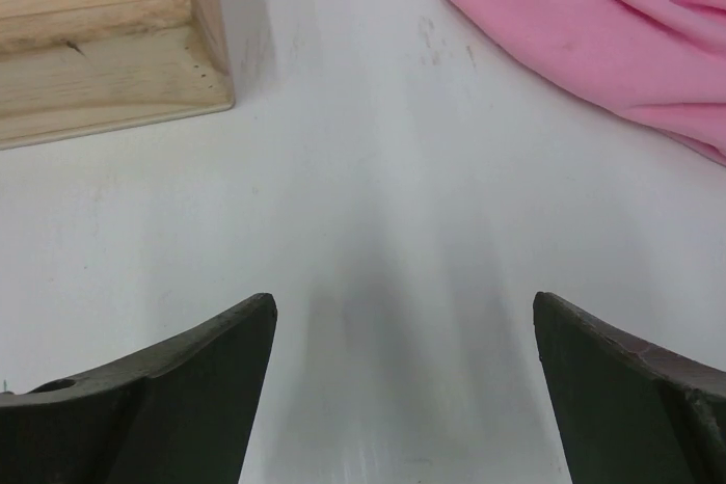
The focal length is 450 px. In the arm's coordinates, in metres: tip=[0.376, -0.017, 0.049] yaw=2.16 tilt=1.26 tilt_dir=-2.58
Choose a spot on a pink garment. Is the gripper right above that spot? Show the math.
Pink garment: pixel (722, 72)
Where the gripper would land: (394, 325)
Error right in the picture ≈ 0.150 m
Error up in the picture ≈ 0.114 m
Picture right, in the arm's axes = (cos(yaw), sin(yaw)) = (cos(2.16), sin(2.16)) = (-0.556, 0.831)
Picture up, in the arm's axes = (-sin(yaw), cos(yaw)) = (-0.831, -0.556)
Move = error right · picture right + error up · picture up = 0.150 · (-0.556, 0.831) + 0.114 · (-0.831, -0.556) = (-0.178, 0.061) m
New position = tip + move = (0.376, -0.017) + (-0.178, 0.061) = (0.198, 0.044) m
Length of the move = √((-0.178)² + 0.061²) = 0.188 m
Lined up (within 0.02 m)? 0.188 ≥ 0.02, so no
